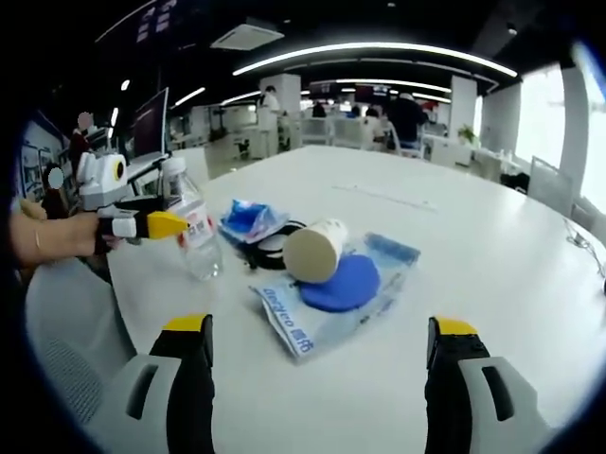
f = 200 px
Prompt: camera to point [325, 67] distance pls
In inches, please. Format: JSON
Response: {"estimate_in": 177.2}

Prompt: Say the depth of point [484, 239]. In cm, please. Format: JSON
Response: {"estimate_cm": 32.0}

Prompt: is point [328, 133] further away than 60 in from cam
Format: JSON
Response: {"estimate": true}

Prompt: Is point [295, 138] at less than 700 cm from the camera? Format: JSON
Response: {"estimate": true}

